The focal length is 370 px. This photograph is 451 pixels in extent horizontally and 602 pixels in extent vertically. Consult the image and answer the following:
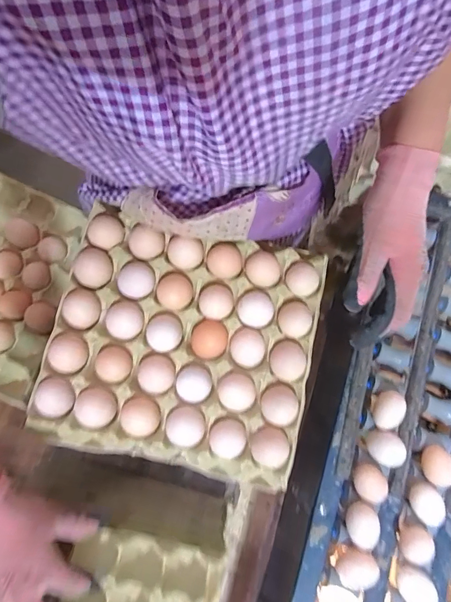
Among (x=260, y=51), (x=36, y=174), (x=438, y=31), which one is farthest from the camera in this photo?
(x=36, y=174)

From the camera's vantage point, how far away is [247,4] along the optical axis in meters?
0.178

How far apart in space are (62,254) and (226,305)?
0.970ft

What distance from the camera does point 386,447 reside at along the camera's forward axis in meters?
0.501

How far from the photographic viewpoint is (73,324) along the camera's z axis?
1.368 ft

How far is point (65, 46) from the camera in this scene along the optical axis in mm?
170

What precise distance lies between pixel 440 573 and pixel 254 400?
36.2cm

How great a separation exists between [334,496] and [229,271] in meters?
0.338

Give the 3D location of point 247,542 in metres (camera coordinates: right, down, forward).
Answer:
(0.040, 0.450, 0.691)

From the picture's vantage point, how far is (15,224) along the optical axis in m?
0.595

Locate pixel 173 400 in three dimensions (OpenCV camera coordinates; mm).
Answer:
(-57, 110, 408)

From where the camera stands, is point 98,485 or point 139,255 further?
point 98,485

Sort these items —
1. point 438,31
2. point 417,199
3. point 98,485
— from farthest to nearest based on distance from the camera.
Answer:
1. point 98,485
2. point 417,199
3. point 438,31

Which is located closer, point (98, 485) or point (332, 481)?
point (332, 481)

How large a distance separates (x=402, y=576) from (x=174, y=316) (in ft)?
1.489

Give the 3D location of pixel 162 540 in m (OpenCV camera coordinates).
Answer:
(-0.070, 0.268, 0.416)

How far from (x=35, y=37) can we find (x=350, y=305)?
0.282 meters

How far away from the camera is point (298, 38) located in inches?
7.81

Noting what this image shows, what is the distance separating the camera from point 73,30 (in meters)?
0.164

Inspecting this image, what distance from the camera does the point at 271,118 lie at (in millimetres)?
242

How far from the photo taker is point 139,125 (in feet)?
0.693

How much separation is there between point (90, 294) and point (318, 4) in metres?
0.342
